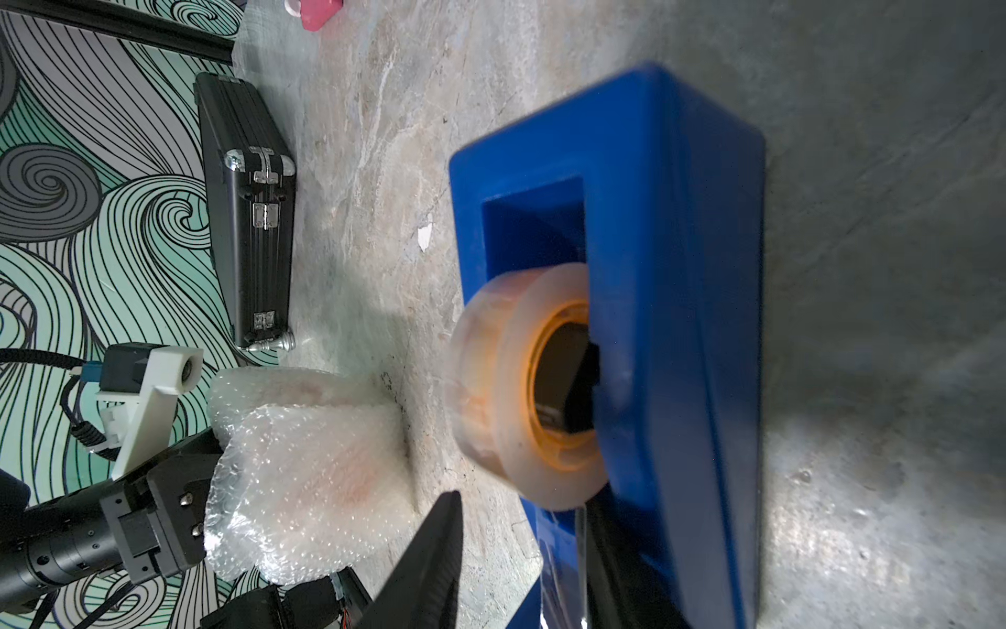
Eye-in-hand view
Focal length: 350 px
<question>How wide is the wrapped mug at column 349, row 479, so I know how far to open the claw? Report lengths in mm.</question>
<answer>About 137 mm.</answer>
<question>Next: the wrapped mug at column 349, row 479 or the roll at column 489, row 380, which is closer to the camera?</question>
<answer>The roll.</answer>
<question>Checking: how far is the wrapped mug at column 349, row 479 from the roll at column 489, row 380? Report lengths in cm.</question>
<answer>About 22.1 cm.</answer>
